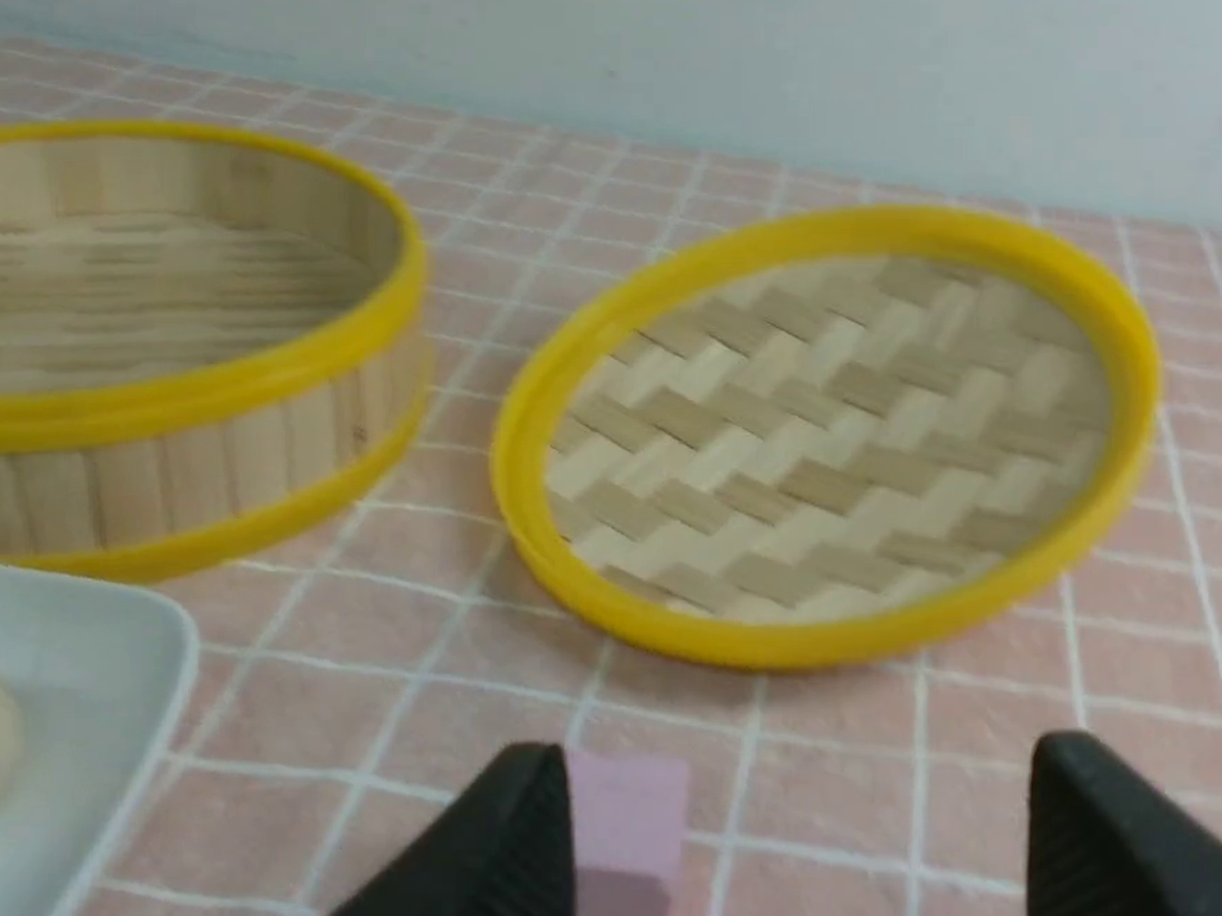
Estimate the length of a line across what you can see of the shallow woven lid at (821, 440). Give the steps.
Physical span ~ 19.1 cm
Opposite edges: (548, 489), (1108, 389)
Span in the image = sqrt((1108 - 548)**2 + (489 - 389)**2) = 569 px
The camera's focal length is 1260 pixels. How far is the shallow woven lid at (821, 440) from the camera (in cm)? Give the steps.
Distance from the camera = focal length * physical span / span in the image = 1260 * 19.1 / 569 = 42.3 cm
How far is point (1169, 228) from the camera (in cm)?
71.2
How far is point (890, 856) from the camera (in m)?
0.327
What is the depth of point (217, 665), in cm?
36.0
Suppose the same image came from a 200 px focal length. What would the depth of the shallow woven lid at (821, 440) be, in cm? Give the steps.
Distance from the camera = focal length * physical span / span in the image = 200 * 19.1 / 569 = 6.7 cm
